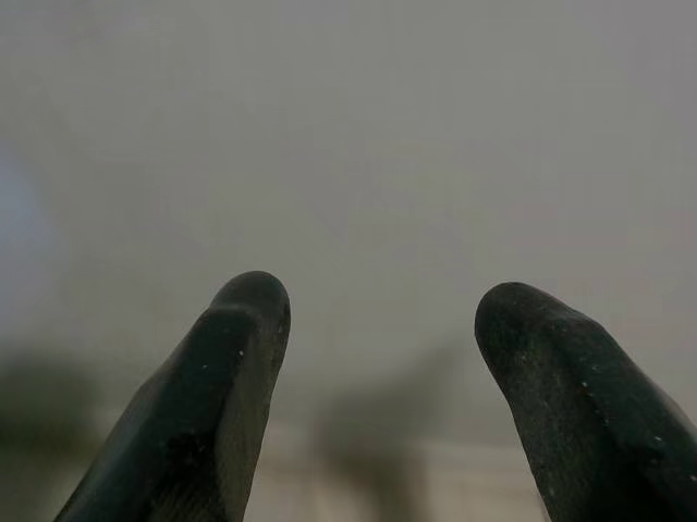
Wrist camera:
### The spot at pixel <577, 15> further away than the spot at pixel <393, 265>?
no

### What's the as-the-crow-flies distance from the spot at pixel <630, 140> to the spot at pixel <373, 237>? Answer in m.
Straight line: 0.161m.

### How far away does the spot at pixel <235, 313> sit from the point where this was shot? Answer in m.
0.074m from the camera.

### Calculate the distance from the spot at pixel <577, 15> to the spot at pixel <235, 313>. Answer in m.
The distance is about 0.199m.

### What's the as-the-crow-flies distance from the spot at pixel <393, 265> to the spot at pixel <224, 375>? Answer in m.
Around 0.276m.

### Need to know the nearer one: the spot at pixel <630, 140> or the spot at pixel <373, 237>.
Going with the spot at pixel <630, 140>.

### Please report the distance between the lens and the spot at pixel <224, 375>. Answer in m.
I'd say 0.061m.

